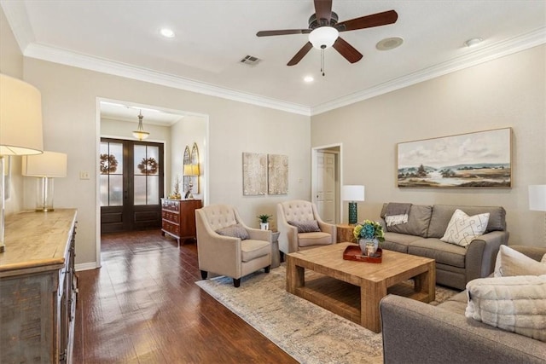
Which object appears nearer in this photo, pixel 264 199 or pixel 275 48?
pixel 275 48

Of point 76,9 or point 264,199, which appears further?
point 264,199

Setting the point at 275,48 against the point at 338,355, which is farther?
the point at 275,48

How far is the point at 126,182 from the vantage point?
23.7 feet

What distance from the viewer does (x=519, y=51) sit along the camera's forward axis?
3334 mm

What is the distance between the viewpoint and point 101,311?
261 centimetres

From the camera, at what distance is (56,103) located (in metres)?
3.63

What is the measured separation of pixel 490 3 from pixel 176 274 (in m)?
4.73

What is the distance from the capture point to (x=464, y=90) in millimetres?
3811

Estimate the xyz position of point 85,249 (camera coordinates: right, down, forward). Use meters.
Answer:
(-2.66, 0.96, 3.82)

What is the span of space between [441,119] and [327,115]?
2.38 m

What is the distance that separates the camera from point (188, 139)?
6.81 m

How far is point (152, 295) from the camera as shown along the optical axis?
2.99 metres

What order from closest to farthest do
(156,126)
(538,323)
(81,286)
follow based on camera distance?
(538,323)
(81,286)
(156,126)

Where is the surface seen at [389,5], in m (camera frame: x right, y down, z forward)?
(1.17, -1.77, 2.69)

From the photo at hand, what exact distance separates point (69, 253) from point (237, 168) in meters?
3.52

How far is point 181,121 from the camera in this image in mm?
7215

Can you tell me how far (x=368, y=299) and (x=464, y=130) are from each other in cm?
302

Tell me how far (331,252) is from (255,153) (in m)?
3.01

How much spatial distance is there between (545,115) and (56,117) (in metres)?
6.15

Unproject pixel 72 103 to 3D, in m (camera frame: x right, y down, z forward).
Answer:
(-2.79, -1.09, 3.74)

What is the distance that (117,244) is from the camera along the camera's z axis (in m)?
5.61

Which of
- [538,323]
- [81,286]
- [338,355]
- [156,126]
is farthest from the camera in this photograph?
[156,126]
